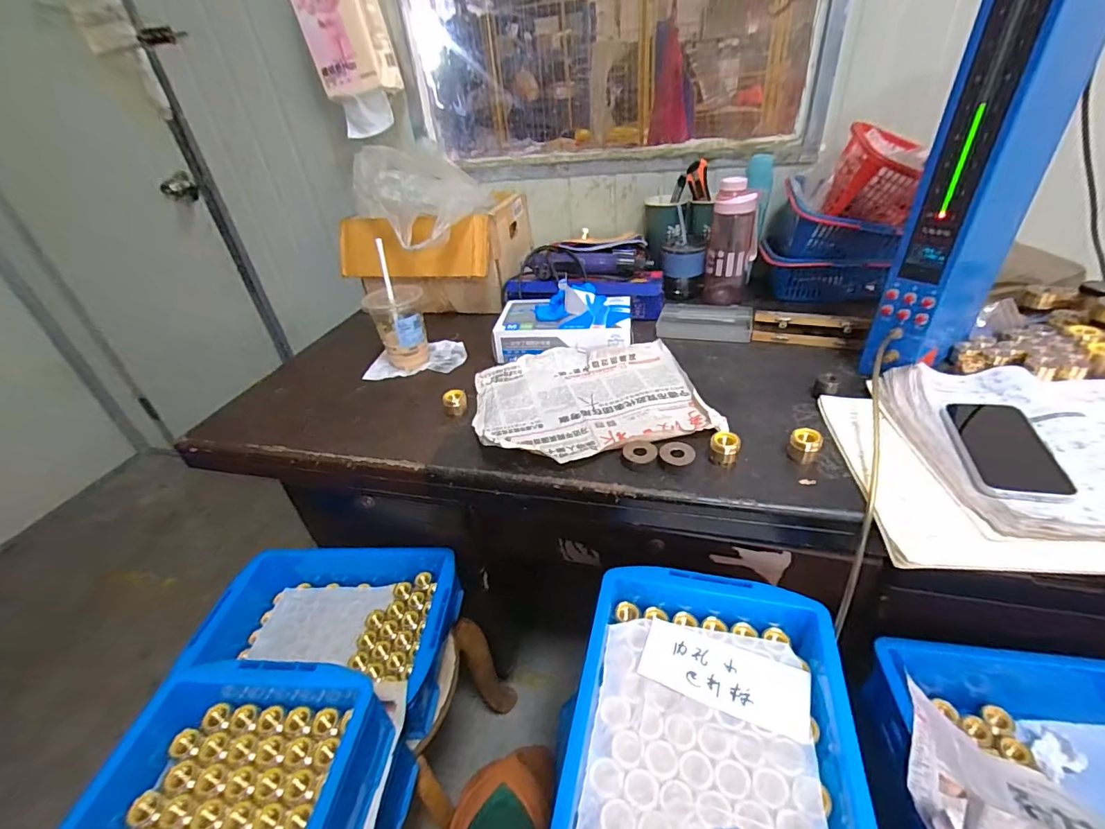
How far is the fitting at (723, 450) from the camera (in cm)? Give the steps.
Opposite edges: (725, 431), (725, 466)
Real size ~ 4.0 cm
Size in pixels = 466 - 431 = 35 px
Focal length ~ 470 px
Depth = focal length * real size / size in pixels = 470 * 4.0 / 35 = 53.7 cm
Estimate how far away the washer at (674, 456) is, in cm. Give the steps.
Opposite edges: (657, 455), (696, 455)
Real size ~ 4.5 cm
Size in pixels = 696 - 657 = 39 px
Depth = focal length * real size / size in pixels = 470 * 4.5 / 39 = 54.2 cm
